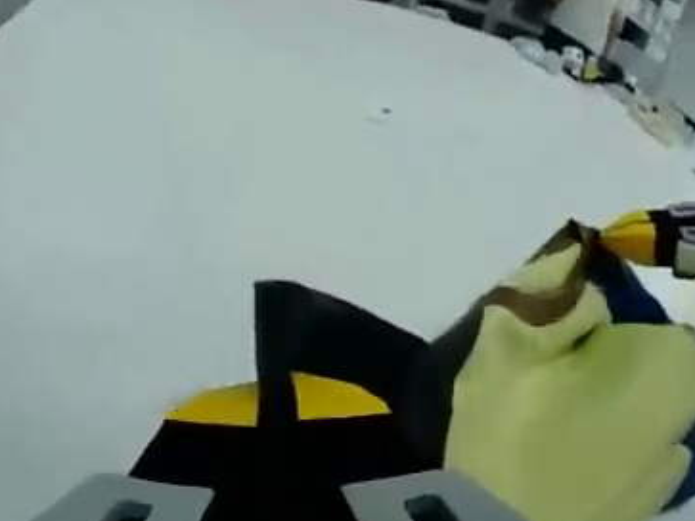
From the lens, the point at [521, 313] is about 8.3 inches away.
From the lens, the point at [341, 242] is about 10.4 inches away.
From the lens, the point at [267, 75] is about 15.8 inches away.
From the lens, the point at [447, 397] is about 7.4 inches away.
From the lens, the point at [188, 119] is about 12.0 inches away.
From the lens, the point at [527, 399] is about 7.5 inches away.
